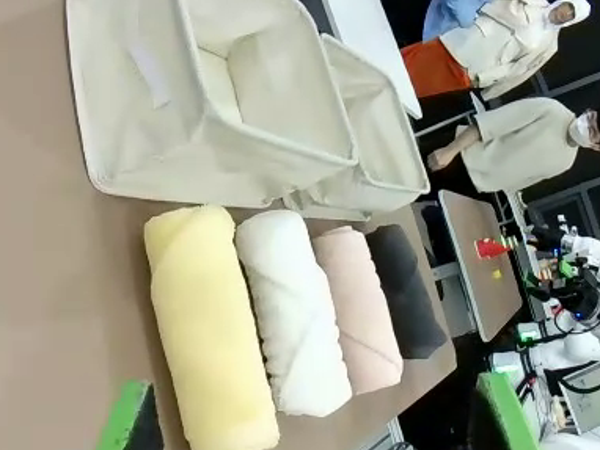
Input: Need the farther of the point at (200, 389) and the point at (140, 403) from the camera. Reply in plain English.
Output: The point at (200, 389) sits farther back.
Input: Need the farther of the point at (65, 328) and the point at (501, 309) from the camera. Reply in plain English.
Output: The point at (501, 309) sits farther back.
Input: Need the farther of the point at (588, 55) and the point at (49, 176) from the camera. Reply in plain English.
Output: The point at (588, 55) sits farther back.
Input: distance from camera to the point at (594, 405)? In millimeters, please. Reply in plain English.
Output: That's 2736 mm.
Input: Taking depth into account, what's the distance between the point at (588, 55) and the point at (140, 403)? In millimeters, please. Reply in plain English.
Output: I'd say 4576 mm.
